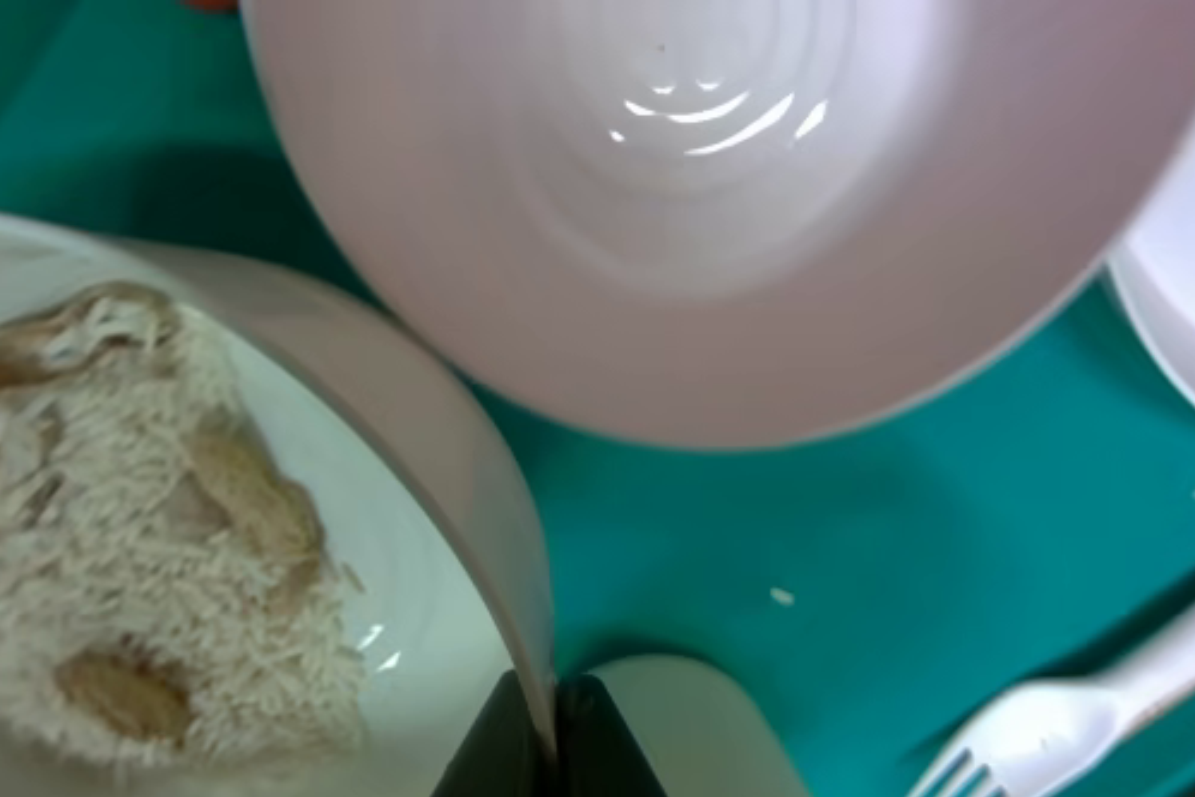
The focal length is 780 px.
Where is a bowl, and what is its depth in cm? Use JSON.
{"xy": [718, 214], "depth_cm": 14.2}
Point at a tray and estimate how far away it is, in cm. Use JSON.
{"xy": [985, 538], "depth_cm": 17.5}
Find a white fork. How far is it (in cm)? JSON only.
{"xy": [1047, 730], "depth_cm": 18.8}
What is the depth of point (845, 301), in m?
0.13
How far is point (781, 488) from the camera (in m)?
0.17
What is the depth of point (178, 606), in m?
0.13
